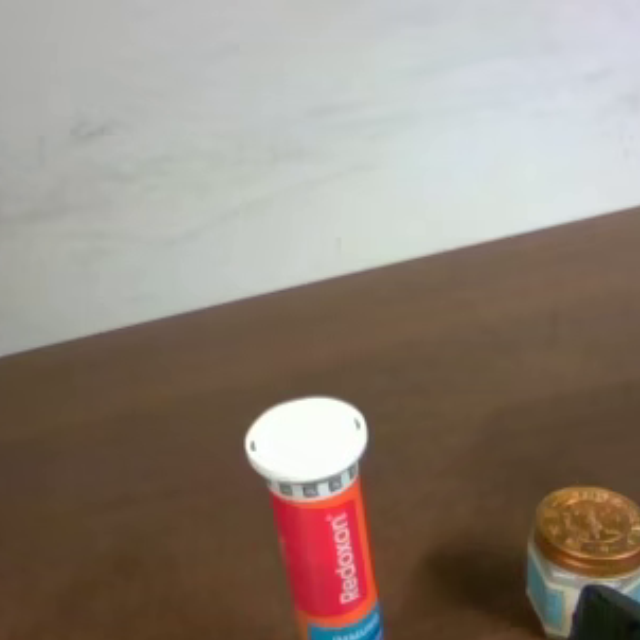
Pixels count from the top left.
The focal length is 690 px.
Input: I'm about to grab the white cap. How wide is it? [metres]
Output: 0.032 m
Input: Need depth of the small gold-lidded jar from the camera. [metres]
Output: 0.240 m
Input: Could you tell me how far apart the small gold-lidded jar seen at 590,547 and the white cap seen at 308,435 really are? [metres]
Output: 0.127 m
